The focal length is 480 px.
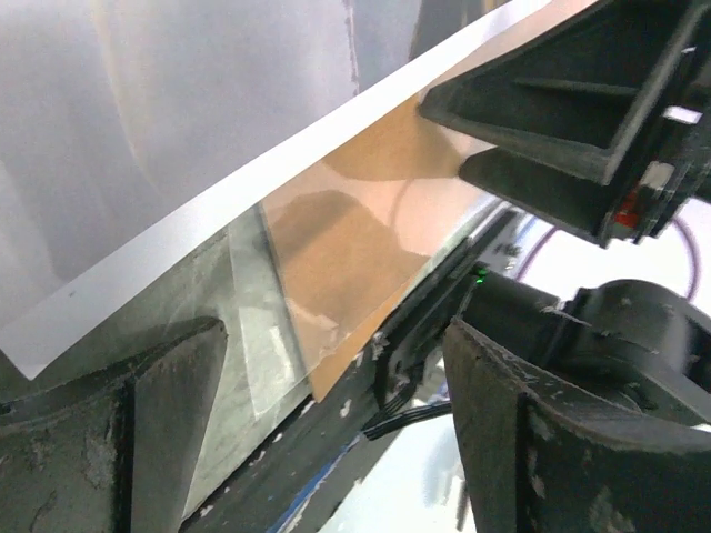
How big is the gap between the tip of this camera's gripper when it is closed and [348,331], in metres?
0.07

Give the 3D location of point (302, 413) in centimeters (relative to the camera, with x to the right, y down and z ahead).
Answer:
(-2.4, 6.7, 21.8)

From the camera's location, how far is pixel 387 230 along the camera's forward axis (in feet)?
0.71

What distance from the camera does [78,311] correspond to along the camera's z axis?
4.25 inches

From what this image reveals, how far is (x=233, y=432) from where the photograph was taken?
17.9 cm

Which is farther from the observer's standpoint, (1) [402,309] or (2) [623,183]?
(1) [402,309]

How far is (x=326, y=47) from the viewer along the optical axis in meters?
0.14

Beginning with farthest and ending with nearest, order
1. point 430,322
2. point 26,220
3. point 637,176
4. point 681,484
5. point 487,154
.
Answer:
point 430,322 → point 487,154 → point 637,176 → point 26,220 → point 681,484

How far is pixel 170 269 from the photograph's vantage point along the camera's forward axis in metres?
0.13

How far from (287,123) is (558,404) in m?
0.10

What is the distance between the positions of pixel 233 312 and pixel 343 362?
87 mm

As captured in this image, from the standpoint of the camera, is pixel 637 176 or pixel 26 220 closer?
pixel 26 220

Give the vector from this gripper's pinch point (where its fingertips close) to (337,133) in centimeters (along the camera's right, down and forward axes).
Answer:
(0.3, -6.2, 0.9)

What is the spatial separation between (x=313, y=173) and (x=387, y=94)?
0.143 feet

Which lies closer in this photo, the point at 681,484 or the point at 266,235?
the point at 681,484

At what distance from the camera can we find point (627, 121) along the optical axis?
145mm

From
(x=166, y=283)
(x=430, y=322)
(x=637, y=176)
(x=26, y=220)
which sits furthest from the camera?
(x=430, y=322)

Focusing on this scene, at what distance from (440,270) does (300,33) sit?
19.9 centimetres

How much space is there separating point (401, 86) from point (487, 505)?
143 millimetres

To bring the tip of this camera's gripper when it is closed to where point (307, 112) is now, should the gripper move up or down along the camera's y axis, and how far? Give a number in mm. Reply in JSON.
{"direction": "up", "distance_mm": 64}

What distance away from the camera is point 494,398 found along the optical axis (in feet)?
0.32

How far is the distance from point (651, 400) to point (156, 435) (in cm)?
24.4

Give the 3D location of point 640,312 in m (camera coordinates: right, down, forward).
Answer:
(0.156, 0.025, 0.263)

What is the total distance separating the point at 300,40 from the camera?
5.10 inches

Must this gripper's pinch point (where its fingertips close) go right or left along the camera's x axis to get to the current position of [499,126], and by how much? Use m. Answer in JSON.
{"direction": "right", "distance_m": 0.061}

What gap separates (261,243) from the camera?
5.99 inches

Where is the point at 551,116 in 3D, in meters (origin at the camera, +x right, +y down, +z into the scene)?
(0.068, -0.052, 0.168)
